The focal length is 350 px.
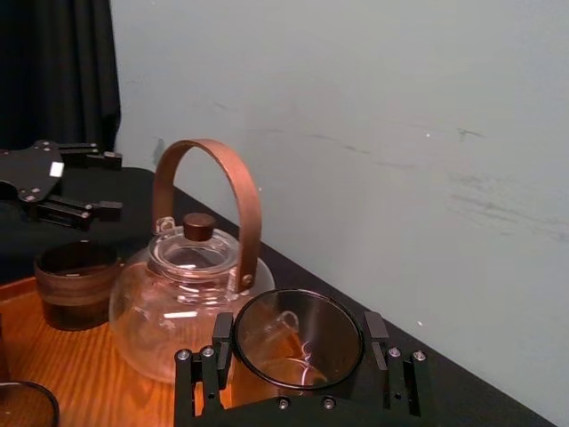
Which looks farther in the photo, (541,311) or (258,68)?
(258,68)

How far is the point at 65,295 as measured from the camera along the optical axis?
0.305m

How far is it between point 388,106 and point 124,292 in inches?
12.61

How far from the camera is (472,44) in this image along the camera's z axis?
12.32 inches

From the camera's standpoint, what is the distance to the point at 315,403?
0.122 metres

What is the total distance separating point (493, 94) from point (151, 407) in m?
0.384

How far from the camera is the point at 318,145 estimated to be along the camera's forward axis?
46.4 centimetres

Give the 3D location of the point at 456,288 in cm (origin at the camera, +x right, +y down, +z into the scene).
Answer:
(17.6, 7.2, 36.1)

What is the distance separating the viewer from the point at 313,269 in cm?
50.7

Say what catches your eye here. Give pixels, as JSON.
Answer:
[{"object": "glass", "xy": [295, 334]}]

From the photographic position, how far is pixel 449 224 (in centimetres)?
35.7

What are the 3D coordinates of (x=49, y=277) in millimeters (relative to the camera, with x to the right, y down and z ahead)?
(-206, 51, 301)

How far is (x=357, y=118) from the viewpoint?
16.26 inches

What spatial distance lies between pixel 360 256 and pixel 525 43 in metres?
0.269

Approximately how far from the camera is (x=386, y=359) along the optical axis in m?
0.154

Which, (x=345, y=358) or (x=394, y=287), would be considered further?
(x=394, y=287)

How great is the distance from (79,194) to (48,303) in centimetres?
40.1

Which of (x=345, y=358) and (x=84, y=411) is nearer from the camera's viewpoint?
(x=345, y=358)
